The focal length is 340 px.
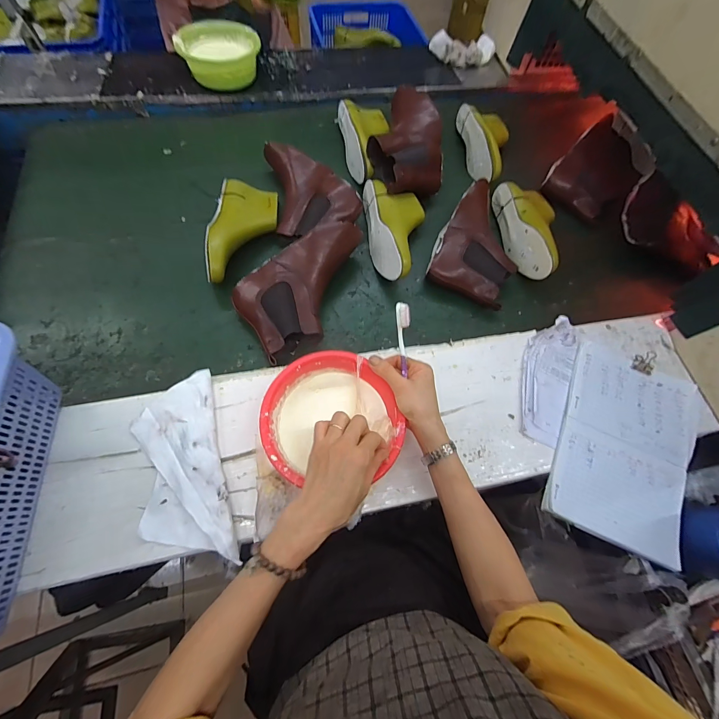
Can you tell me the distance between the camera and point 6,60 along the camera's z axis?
33.35 inches

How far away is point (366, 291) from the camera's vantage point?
2.181 ft

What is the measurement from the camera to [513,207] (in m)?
0.718

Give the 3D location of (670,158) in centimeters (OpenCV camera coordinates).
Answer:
(55.0, -35.6, 59.2)

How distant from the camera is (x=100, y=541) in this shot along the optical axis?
44.6 centimetres

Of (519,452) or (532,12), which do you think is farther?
(532,12)

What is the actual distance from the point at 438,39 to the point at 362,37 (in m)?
0.675

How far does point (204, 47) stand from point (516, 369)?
1036mm

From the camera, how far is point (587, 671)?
0.248m

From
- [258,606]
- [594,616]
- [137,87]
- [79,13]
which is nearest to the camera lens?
[258,606]

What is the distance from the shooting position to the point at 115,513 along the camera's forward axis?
18.09 inches

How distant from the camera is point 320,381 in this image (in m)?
0.514

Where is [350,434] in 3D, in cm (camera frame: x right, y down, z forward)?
(-1.0, 8.9, 39.5)

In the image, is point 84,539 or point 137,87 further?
point 137,87

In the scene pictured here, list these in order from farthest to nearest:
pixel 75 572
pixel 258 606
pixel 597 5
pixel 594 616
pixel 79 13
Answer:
pixel 79 13 → pixel 597 5 → pixel 594 616 → pixel 75 572 → pixel 258 606

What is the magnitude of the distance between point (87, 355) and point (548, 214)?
93.5 cm

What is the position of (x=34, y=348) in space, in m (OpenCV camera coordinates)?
(-0.551, -0.019, 0.577)

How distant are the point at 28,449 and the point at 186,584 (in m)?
0.875

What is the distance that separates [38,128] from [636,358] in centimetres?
136.9

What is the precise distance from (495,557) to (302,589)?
0.269 m

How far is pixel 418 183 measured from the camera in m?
0.720

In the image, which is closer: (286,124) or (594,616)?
(594,616)

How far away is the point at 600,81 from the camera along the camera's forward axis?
709 mm
